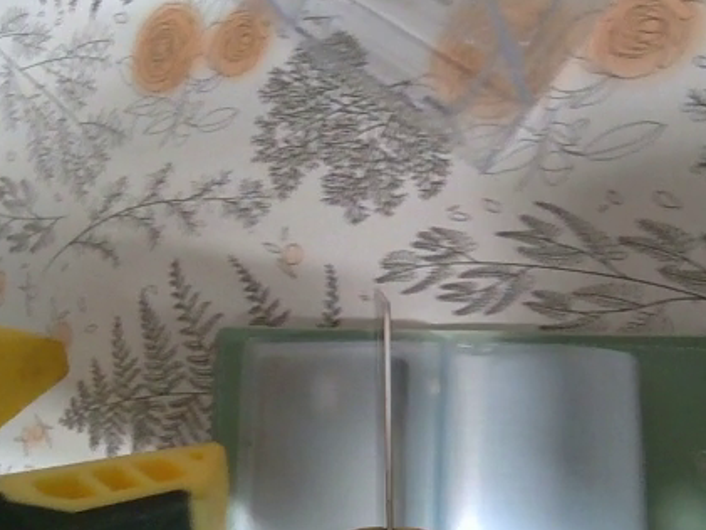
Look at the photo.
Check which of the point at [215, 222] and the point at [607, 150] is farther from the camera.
Looks like the point at [215, 222].
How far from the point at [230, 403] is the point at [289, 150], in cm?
Somewhere around 9.2 cm.
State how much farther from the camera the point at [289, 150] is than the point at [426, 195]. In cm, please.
The point at [289, 150] is farther by 3.2 cm.
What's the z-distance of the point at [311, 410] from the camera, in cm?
Close to 21.3 cm.
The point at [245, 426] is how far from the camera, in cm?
It's 22.5 cm away.
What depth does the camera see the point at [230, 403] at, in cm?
23.1 cm.
